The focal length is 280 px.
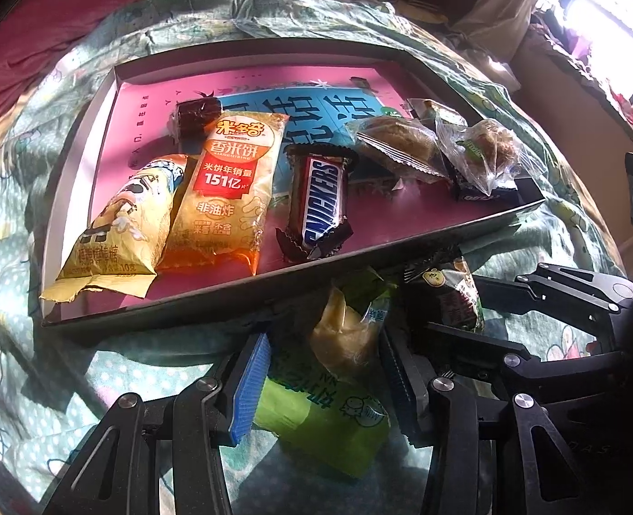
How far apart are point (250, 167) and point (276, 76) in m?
0.147

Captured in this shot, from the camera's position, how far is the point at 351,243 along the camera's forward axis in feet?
0.457

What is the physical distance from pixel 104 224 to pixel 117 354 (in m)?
0.054

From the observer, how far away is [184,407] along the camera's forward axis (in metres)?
0.066

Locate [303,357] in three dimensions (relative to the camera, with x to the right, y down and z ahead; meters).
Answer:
(-0.006, 0.042, 0.114)

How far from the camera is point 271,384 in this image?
0.106 metres

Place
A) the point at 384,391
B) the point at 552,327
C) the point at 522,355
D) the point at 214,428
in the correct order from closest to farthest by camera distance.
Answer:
the point at 214,428 < the point at 522,355 < the point at 384,391 < the point at 552,327

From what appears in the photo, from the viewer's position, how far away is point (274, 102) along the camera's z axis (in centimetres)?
18.8

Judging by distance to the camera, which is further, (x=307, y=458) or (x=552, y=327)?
(x=552, y=327)

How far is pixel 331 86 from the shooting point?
21.4 cm

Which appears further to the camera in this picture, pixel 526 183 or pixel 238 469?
pixel 526 183

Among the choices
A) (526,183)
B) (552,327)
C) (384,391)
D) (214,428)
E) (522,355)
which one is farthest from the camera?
(526,183)

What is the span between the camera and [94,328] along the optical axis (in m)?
0.077

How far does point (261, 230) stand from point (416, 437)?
3.61 inches

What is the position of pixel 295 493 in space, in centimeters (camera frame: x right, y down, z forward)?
(-1.0, 9.9, 8.6)

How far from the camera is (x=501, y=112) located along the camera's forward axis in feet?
0.820

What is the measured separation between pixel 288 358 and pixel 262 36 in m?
0.357

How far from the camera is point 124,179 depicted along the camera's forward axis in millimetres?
135

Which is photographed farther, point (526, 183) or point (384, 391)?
point (526, 183)

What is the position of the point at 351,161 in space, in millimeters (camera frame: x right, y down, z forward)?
(20, -54, 151)

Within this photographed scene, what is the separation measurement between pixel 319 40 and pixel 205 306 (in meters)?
0.261

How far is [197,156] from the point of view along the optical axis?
12.6 cm

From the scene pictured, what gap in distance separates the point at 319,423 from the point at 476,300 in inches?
3.62
